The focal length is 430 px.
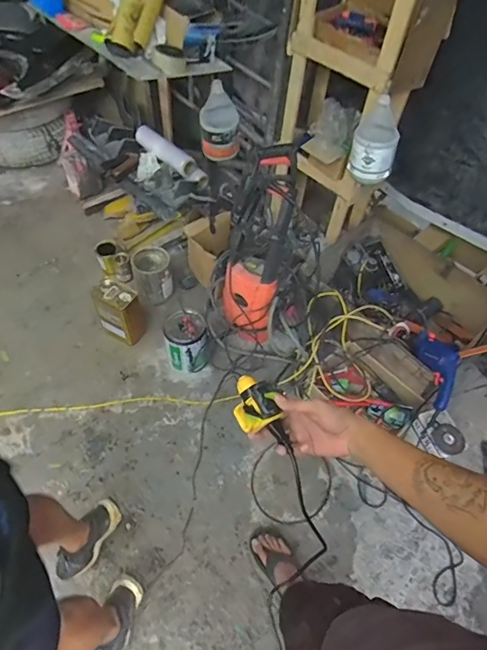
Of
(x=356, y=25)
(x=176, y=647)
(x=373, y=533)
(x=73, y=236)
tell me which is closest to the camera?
(x=176, y=647)

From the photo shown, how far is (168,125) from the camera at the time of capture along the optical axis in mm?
2395

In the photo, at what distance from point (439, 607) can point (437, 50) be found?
5.933ft

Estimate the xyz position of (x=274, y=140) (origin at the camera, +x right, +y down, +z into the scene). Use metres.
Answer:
(0.145, -0.858, 2.012)

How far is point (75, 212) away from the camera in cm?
232.1

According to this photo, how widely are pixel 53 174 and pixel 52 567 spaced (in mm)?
2041

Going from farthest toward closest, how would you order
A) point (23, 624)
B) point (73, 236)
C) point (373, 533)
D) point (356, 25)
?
1. point (73, 236)
2. point (356, 25)
3. point (373, 533)
4. point (23, 624)

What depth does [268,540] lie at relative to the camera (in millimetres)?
1368

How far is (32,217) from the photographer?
2.283m

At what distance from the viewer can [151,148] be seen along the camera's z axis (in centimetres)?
210.7

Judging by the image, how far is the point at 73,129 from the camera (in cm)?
237.0

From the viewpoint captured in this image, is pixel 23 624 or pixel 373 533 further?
pixel 373 533

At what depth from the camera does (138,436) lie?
62.98 inches

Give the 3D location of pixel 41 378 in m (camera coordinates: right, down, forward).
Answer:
(-0.806, 0.214, 1.723)

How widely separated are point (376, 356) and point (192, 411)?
725mm

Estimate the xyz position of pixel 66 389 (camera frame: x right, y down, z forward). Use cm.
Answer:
(-69.2, 25.2, 169.4)

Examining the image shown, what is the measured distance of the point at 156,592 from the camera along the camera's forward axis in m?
1.314

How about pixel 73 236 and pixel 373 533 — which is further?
pixel 73 236

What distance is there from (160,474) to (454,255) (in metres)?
1.565

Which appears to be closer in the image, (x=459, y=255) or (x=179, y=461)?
(x=179, y=461)

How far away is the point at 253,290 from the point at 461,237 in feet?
2.991

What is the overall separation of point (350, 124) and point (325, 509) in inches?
58.85

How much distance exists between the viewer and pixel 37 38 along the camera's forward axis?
2.310m
